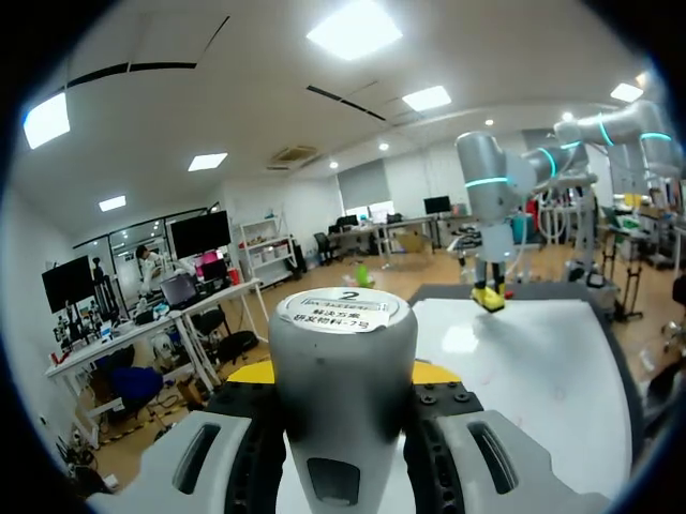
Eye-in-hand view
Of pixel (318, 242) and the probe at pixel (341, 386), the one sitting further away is pixel (318, 242).
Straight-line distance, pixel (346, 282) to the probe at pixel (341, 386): 2.78 m.
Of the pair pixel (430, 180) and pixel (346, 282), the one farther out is pixel (430, 180).
